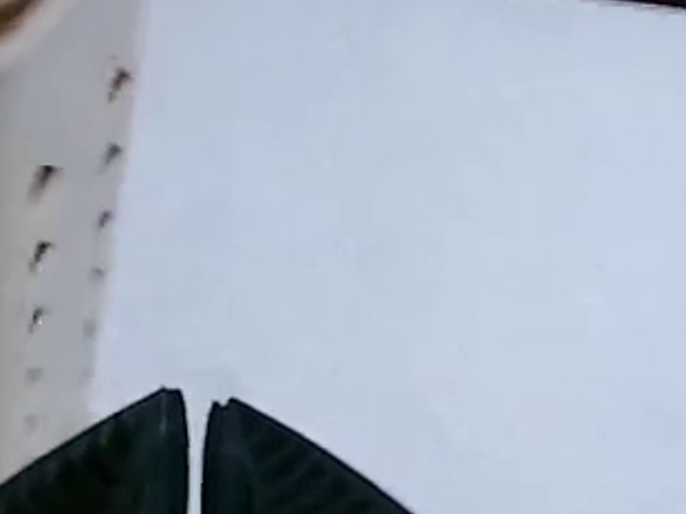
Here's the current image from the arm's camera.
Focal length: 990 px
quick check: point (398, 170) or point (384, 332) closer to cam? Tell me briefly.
Of point (384, 332) and point (398, 170), the one nearer the lens is point (384, 332).
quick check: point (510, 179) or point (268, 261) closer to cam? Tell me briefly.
Of point (268, 261) and point (510, 179), the one nearer the lens is point (268, 261).
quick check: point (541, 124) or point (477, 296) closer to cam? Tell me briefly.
Of point (477, 296) and point (541, 124), the one nearer the lens is point (477, 296).
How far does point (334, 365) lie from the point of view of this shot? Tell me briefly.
Point (334, 365) sits 0.30 metres from the camera.
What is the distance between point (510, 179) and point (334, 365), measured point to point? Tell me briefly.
As the crow flies, point (510, 179) to point (334, 365) is 0.12 metres.
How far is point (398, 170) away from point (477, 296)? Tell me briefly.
As the crow flies, point (398, 170) to point (477, 296) is 0.06 metres.
